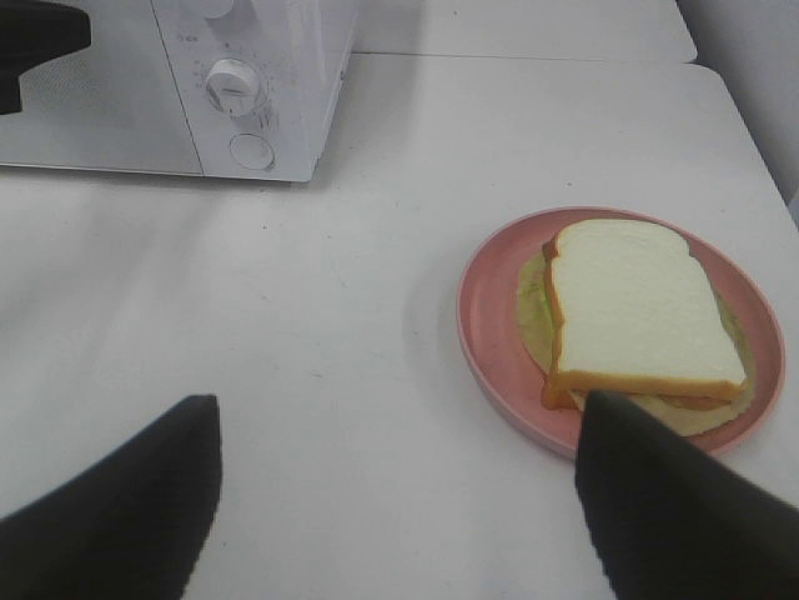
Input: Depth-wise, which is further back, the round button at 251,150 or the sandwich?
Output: The round button
